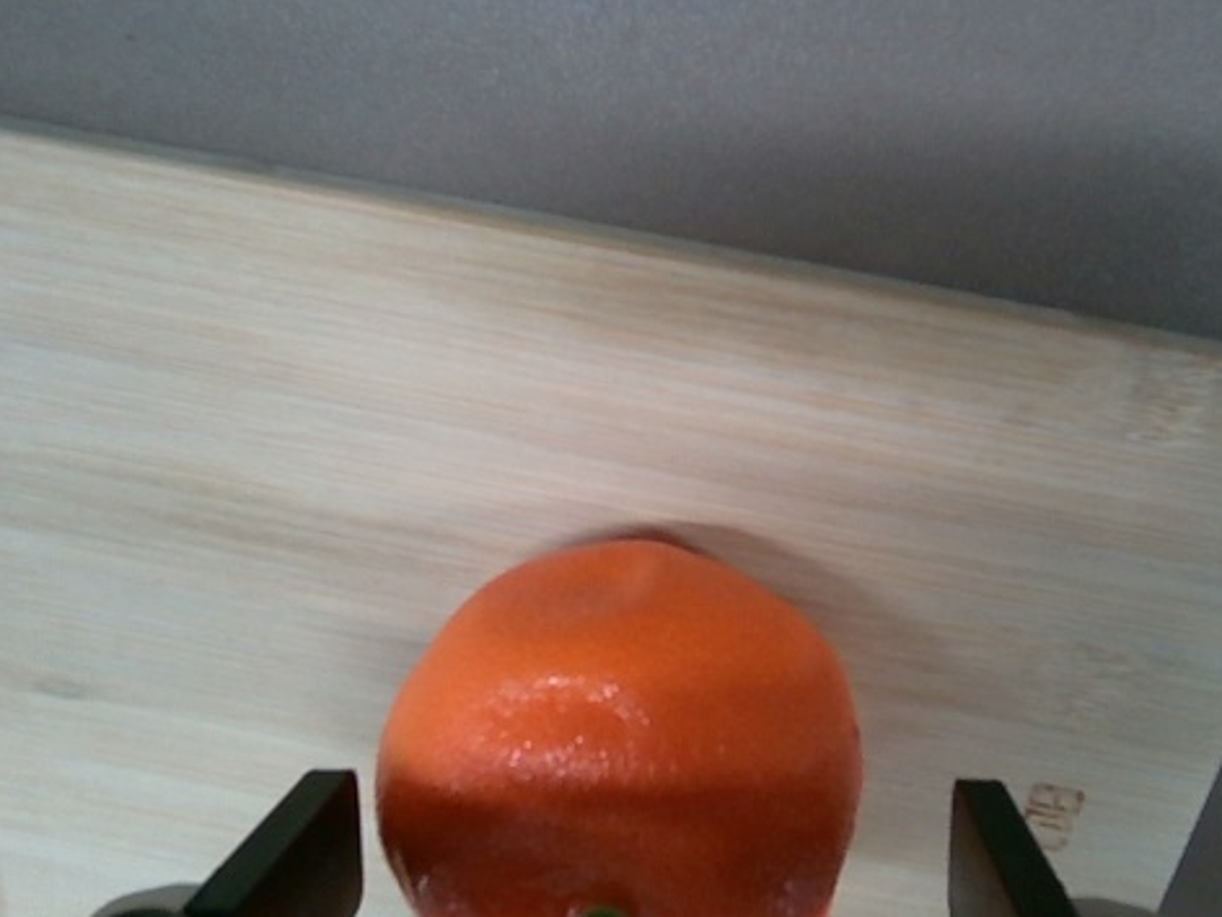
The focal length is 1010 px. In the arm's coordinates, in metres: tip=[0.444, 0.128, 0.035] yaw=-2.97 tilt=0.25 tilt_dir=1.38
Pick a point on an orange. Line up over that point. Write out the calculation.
Orange: pixel (625, 788)
Where the gripper would land: (657, 833)
Error right in the picture ~ 0.001 m
Error up in the picture ~ 0.027 m
Picture right, in the arm's axes = (cos(yaw), sin(yaw)) = (cos(-2.97), sin(-2.97)) = (-0.985, -0.171)
Picture up, in the arm's axes = (-sin(yaw), cos(yaw)) = (0.171, -0.985)
Move = error right * picture right + error up * picture up = 0.001 * (-0.985, -0.171) + 0.027 * (0.171, -0.985) = (0.004, -0.027) m
Goal = tip + move = (0.444, 0.128) + (0.004, -0.027) = (0.448, 0.101) m
Distance to move = sqrt(0.004**2 + (-0.027)**2) = 0.027 m
Lined up already (within 0.02 m)? 0.027 >= 0.02, so no
